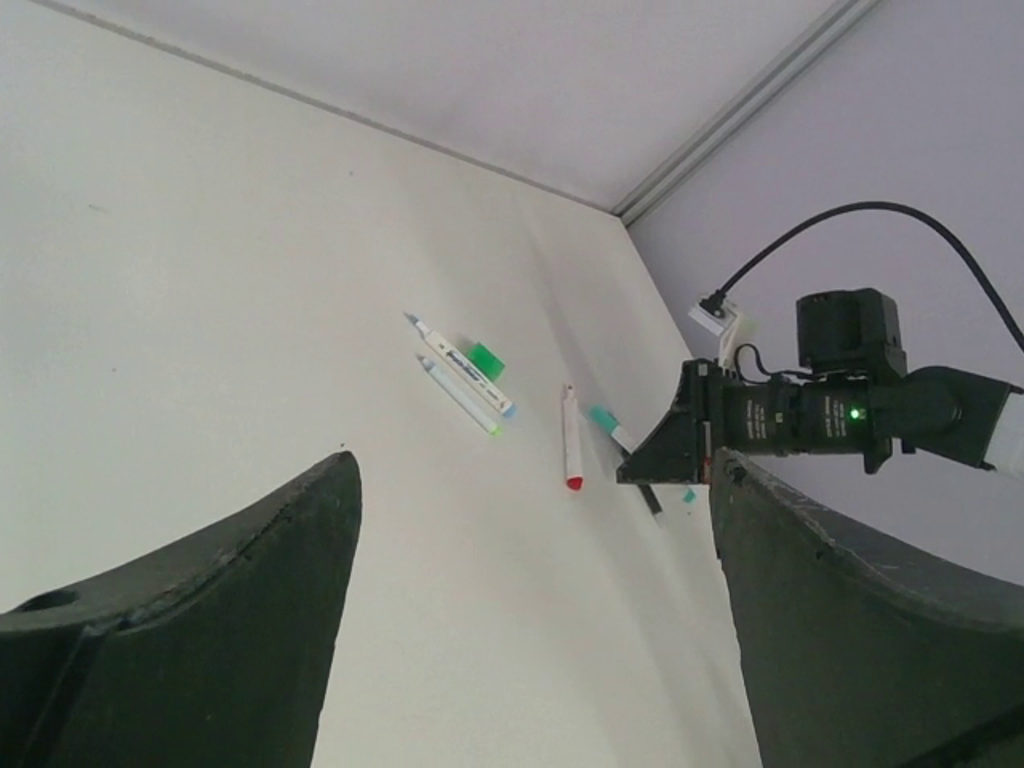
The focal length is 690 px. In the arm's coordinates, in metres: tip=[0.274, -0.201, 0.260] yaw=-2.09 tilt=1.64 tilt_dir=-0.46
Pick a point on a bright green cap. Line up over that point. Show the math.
Bright green cap: at (480, 356)
Spot straight below the gripper: (150, 750)
Error right in the image ≈ 0.132 m
Error up in the image ≈ 0.320 m
Image right, in the arm's axes = (cos(yaw), sin(yaw)) = (cos(-2.09), sin(-2.09)) = (-0.496, -0.868)
Image up, in the arm's axes = (-sin(yaw), cos(yaw)) = (0.868, -0.496)
Move = error right · image right + error up · image up = 0.132 · (-0.496, -0.868) + 0.320 · (0.868, -0.496) = (0.212, -0.273) m
Target = tip + move = (0.274, -0.201) + (0.212, -0.273) = (0.486, -0.474) m
Length of the move = √(0.212² + (-0.273)²) = 0.346 m
Already lined up (within 0.02 m)? 0.346 ≥ 0.02, so no
